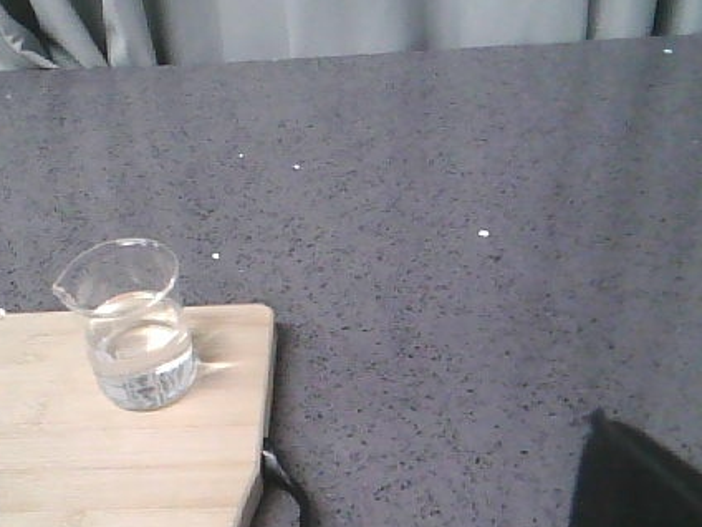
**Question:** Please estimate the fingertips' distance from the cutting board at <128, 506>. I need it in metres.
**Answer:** About 0.218 m.

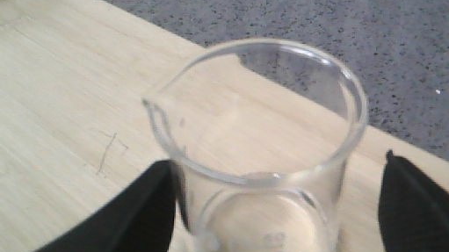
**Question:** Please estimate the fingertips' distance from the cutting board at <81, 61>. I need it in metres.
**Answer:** About 0.140 m.

